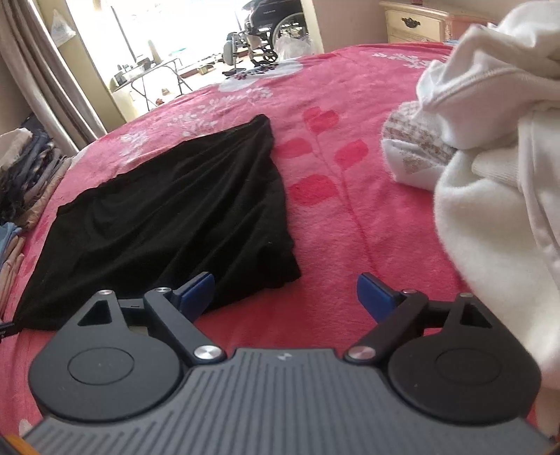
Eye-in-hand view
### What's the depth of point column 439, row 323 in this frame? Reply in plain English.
It's 3.0 inches away.

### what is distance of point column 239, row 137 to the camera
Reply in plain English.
It's about 13.9 inches away.

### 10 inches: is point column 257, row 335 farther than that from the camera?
No

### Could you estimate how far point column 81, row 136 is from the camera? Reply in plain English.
48.7 inches.

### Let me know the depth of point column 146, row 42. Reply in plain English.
Looks like 61.6 inches.

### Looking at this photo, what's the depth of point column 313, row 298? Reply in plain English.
Maybe 7.4 inches.

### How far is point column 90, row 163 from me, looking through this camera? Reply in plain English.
Around 20.8 inches.

